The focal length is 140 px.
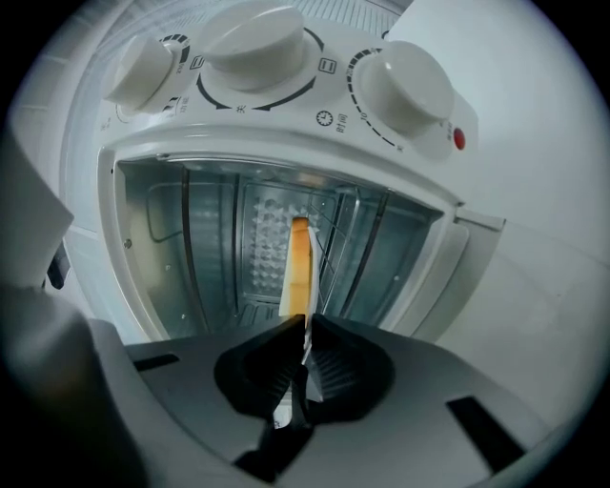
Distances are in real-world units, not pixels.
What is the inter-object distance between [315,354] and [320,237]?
245 millimetres

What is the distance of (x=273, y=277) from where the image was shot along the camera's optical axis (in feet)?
1.169

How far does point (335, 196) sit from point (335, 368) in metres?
0.275

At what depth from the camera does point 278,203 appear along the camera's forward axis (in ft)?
0.932

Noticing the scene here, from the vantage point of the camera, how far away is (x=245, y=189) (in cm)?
25.6

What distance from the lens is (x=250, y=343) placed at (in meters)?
0.058

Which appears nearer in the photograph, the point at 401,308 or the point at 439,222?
the point at 439,222

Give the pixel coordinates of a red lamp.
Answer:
(460,139)

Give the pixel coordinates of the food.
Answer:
[297, 267]

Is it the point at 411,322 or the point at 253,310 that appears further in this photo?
the point at 253,310

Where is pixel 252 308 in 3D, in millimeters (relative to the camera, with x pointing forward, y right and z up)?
(349, -145, -172)

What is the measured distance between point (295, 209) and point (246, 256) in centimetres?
15.8

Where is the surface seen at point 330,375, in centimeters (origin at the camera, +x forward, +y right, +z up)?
(7.5, 1.6, -8.8)

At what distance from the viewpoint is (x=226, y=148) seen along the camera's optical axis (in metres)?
0.048

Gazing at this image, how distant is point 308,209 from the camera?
0.296 meters

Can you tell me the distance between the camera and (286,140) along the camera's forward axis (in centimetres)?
4.7

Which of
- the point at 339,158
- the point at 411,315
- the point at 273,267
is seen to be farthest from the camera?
the point at 273,267

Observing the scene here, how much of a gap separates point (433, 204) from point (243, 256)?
13.33 inches

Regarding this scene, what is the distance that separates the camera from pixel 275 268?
347 mm
